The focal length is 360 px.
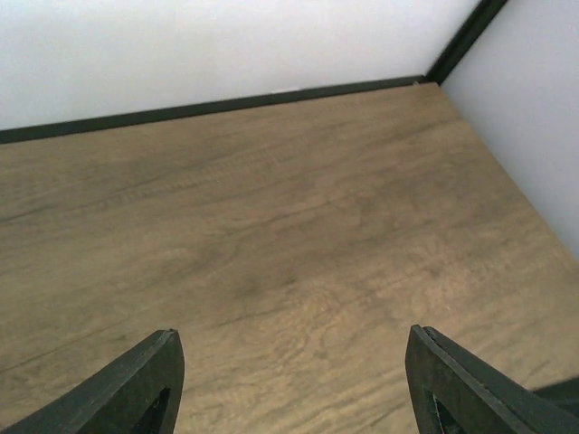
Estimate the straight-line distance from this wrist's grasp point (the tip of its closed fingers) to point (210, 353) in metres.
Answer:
0.26

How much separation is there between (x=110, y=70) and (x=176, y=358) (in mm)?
400

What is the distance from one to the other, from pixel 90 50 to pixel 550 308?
2.075 ft

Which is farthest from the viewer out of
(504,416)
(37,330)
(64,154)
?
(64,154)

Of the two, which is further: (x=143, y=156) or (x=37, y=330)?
(x=143, y=156)

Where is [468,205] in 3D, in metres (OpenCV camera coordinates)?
(0.256, -0.021, 0.517)

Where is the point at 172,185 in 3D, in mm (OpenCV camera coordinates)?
(-136, -39, 398)

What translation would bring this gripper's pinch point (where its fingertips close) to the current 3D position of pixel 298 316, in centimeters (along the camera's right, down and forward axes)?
(0.5, 6.5, 27.0)

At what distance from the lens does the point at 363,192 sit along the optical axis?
473 mm

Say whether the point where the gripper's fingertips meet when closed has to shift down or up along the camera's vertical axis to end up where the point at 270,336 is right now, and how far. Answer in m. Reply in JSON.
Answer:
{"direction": "down", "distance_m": 0.080}

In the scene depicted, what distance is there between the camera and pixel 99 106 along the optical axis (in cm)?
42.3

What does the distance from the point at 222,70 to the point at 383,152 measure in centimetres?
25.2

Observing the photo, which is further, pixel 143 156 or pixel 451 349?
pixel 143 156

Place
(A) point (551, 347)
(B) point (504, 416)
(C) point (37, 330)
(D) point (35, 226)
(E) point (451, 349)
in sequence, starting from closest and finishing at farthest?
(B) point (504, 416), (E) point (451, 349), (C) point (37, 330), (D) point (35, 226), (A) point (551, 347)

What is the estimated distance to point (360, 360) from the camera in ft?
1.19

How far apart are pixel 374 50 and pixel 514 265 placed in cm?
38.6

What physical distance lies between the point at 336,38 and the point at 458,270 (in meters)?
0.36

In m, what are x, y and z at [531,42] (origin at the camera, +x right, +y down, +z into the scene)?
(0.372, -0.278, 0.547)

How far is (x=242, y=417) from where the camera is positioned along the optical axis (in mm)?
307

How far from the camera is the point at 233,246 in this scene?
38.4 cm

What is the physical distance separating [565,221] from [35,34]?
0.74 m

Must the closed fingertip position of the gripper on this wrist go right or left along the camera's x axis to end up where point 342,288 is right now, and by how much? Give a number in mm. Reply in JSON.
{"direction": "right", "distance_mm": 54}

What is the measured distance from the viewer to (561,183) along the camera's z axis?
558mm

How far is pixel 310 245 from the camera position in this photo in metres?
0.41

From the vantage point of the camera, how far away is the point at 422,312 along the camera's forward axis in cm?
40.9

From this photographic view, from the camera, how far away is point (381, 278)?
0.42 meters

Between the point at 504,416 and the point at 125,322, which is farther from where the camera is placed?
the point at 125,322
